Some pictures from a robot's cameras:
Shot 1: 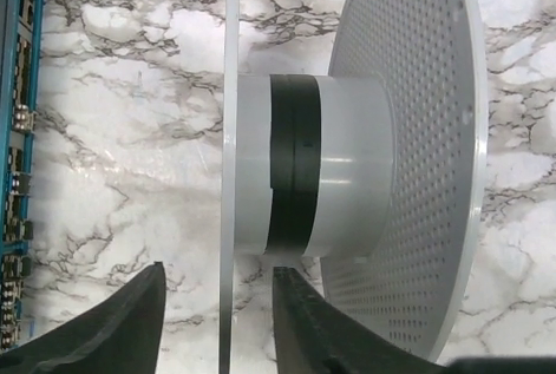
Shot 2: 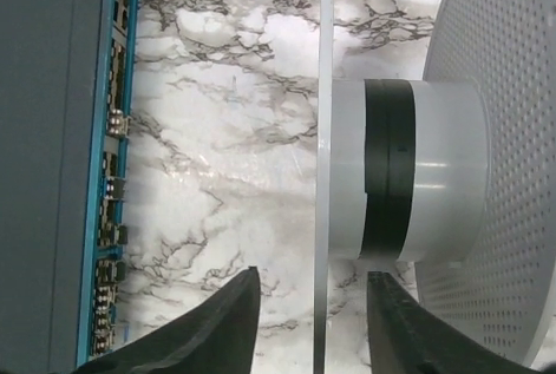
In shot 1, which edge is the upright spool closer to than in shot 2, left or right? left
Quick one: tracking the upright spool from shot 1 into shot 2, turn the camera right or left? right
